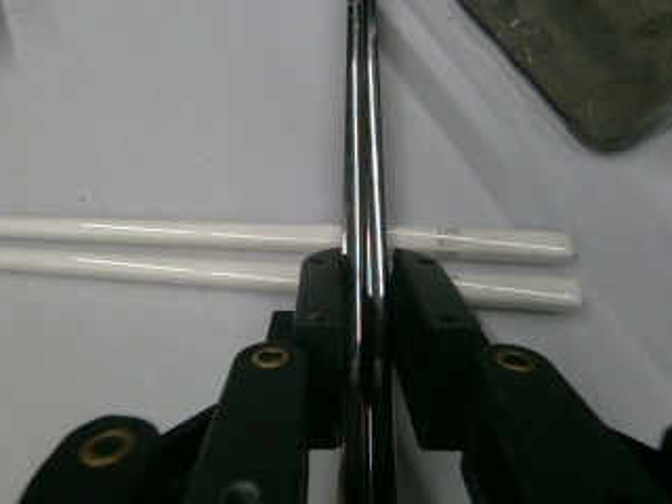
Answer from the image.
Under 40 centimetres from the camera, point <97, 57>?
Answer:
Yes.
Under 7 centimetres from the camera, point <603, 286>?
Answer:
No.
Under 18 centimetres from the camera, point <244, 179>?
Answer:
Yes.
